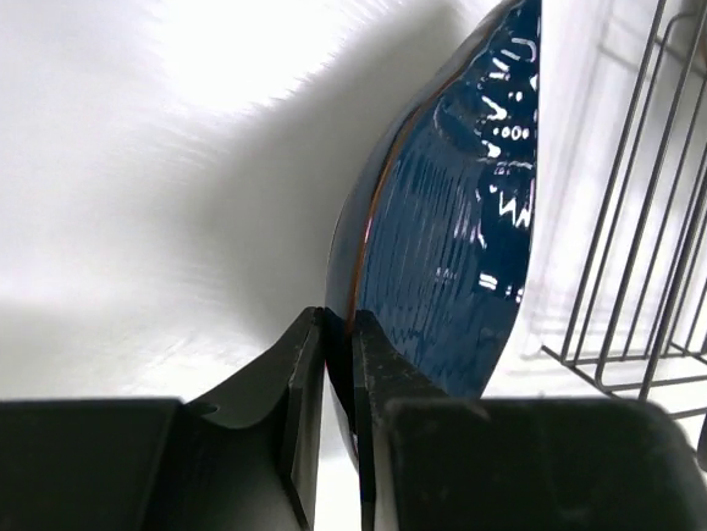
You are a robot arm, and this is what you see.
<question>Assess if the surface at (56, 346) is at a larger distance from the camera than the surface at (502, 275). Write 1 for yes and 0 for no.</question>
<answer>0</answer>
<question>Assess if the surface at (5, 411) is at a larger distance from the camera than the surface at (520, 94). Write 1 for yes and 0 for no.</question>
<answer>0</answer>
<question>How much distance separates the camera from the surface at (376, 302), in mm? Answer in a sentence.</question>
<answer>The depth at the surface at (376, 302) is 158 millimetres.</answer>
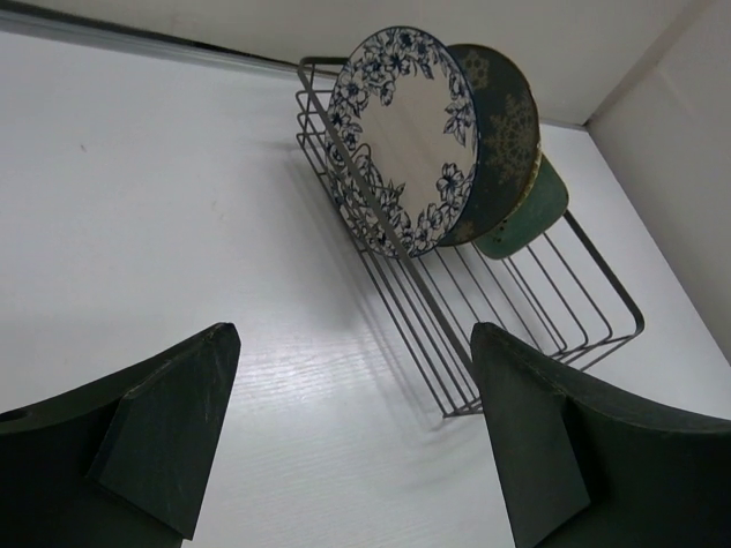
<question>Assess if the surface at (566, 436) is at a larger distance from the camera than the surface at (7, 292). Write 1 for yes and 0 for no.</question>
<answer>0</answer>
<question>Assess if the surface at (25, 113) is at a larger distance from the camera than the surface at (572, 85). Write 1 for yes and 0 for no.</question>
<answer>0</answer>
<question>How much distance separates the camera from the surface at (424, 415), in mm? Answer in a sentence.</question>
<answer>The depth at the surface at (424, 415) is 438 millimetres.</answer>
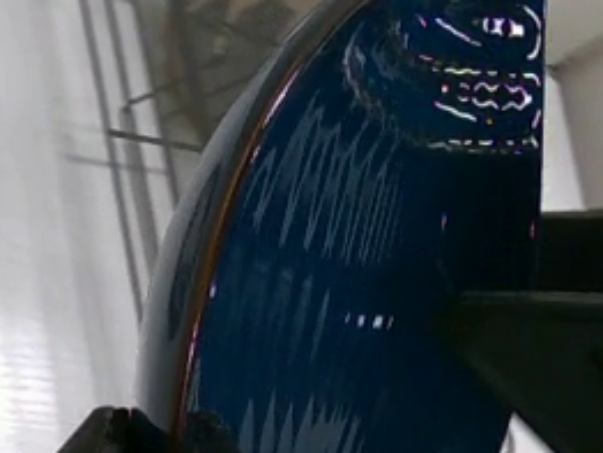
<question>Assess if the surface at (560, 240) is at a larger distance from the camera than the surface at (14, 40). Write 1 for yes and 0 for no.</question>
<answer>0</answer>
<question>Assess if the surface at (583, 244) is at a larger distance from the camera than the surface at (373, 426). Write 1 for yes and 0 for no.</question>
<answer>1</answer>
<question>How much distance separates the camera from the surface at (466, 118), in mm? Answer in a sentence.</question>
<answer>The depth at the surface at (466, 118) is 204 millimetres.</answer>
